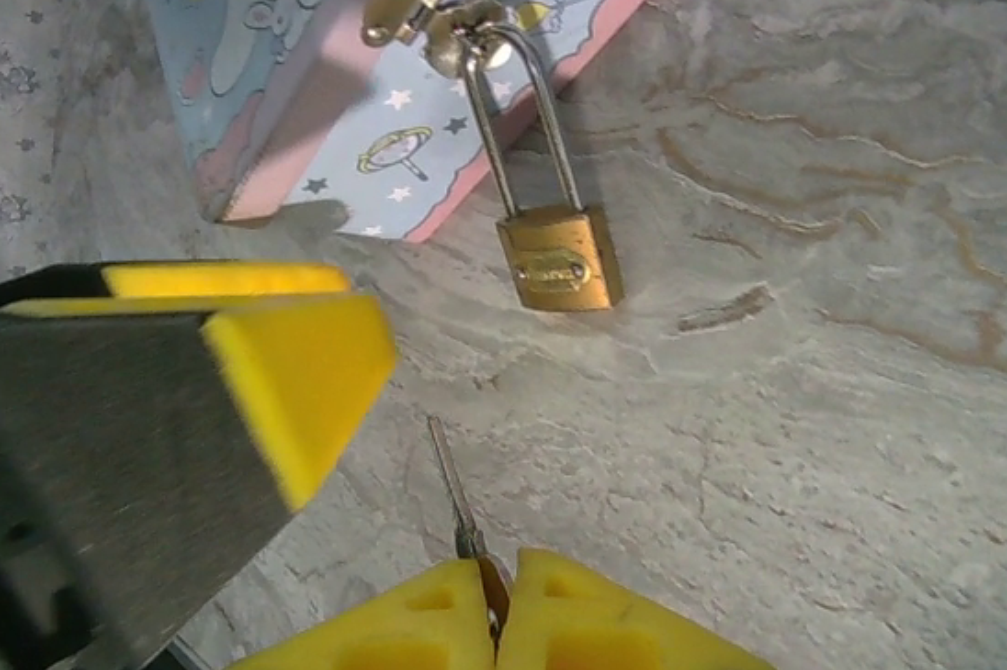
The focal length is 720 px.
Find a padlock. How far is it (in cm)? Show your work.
Position in the image: (559, 246)
Edge pixels: (500, 23), (574, 311)
Size in the image = √((574 − 500)² + (311 − 23)²) = 297 px
Real size ≈ 7.2 cm
Depth = focal length × real size / size in the image = 720 × 7.2 / 297 = 17.5 cm
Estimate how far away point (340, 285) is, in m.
0.198
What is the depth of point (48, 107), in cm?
65.9
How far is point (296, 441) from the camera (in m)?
0.116
